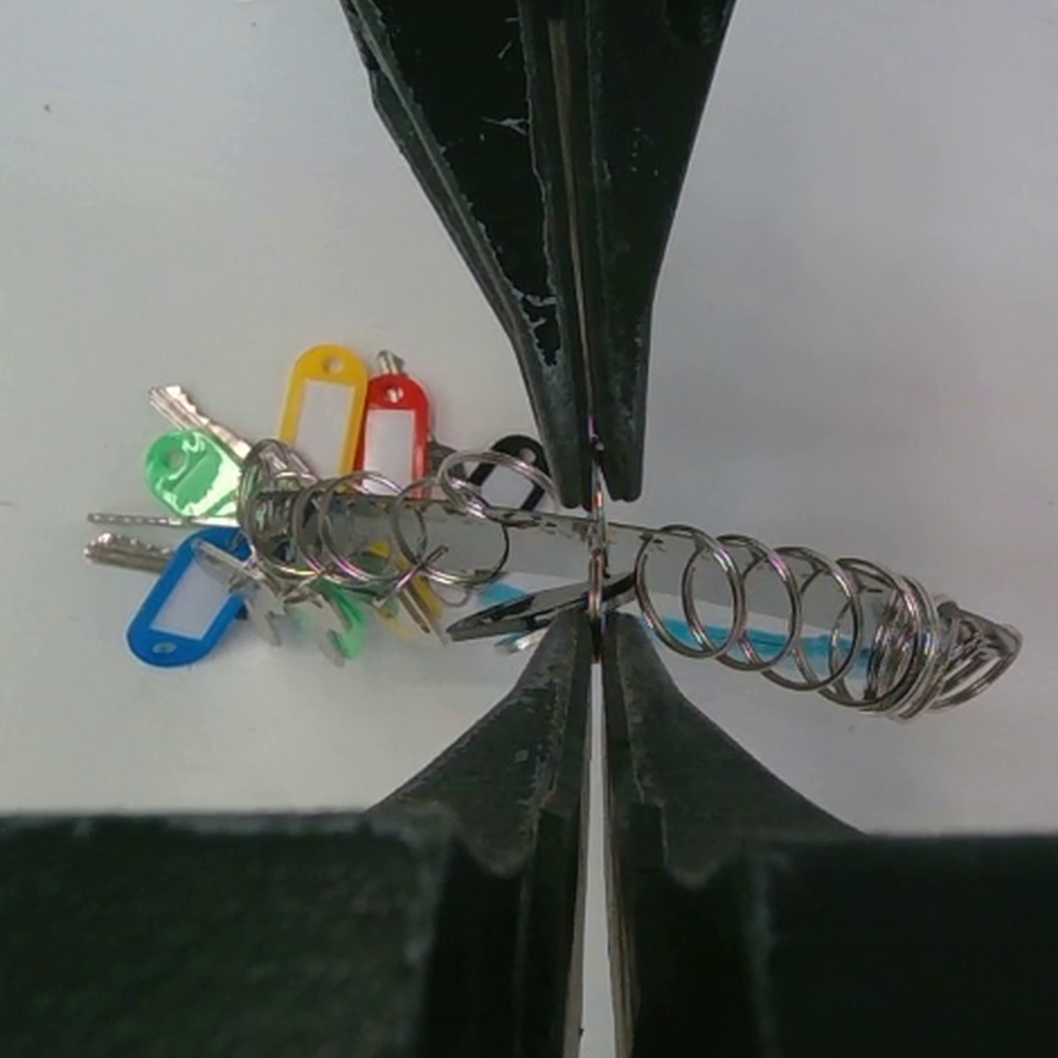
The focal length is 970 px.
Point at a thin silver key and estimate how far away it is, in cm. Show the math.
Location: (172, 399)
Edge pixels: (155, 389), (244, 459)
Apparent span = √((244 - 155)² + (459 - 389)²) = 113 px
Physical span ≈ 3.1 cm
Depth = focal length · physical span / apparent span = 970 · 3.1 / 113 = 26.6 cm
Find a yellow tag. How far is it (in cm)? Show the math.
Location: (323, 410)
Edge pixels: (287, 402), (360, 417)
Apparent span = √((360 - 287)² + (417 - 402)²) = 75 px
Physical span ≈ 2.1 cm
Depth = focal length · physical span / apparent span = 970 · 2.1 / 75 = 27.2 cm
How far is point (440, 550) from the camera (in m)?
0.186
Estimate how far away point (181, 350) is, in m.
0.276
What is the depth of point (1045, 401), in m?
0.405
